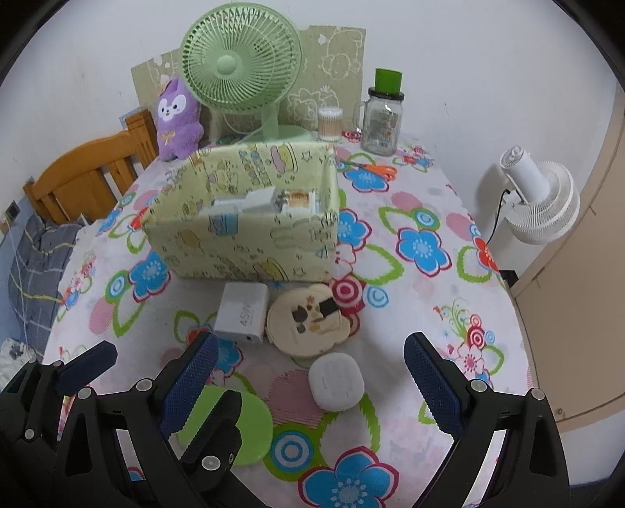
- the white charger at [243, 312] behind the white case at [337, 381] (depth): 3.1 cm.
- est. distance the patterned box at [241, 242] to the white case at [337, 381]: 14.9 cm.
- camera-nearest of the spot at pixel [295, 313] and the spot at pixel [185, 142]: The spot at pixel [295, 313].
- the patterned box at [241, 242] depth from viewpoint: 21.1 cm.
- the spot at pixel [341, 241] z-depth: 30.8 cm.
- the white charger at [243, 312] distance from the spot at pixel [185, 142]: 46.6 cm.
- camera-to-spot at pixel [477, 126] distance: 47.7 cm.
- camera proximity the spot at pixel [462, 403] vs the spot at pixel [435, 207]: The spot at pixel [462, 403].
